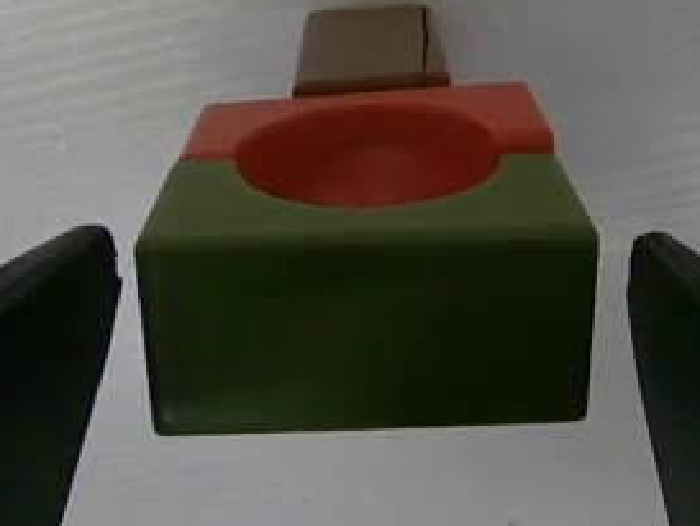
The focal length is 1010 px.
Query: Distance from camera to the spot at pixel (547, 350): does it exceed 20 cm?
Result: No.
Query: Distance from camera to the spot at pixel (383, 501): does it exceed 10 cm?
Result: Yes.
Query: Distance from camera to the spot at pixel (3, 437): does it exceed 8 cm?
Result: Yes.
